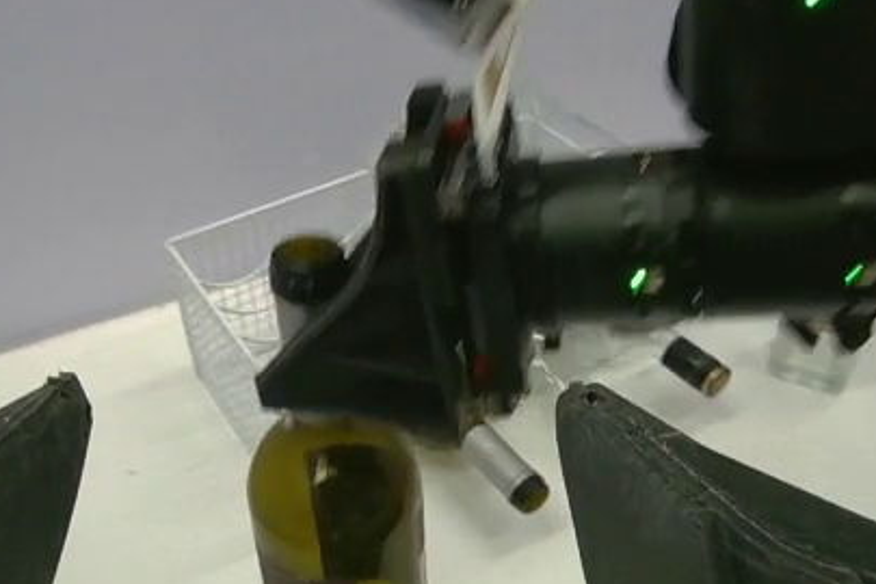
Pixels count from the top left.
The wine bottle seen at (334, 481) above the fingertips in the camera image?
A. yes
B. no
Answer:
B.
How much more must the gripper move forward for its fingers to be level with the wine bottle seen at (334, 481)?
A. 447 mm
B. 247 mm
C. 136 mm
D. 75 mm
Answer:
D.
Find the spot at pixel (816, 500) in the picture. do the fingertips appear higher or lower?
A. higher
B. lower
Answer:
A.
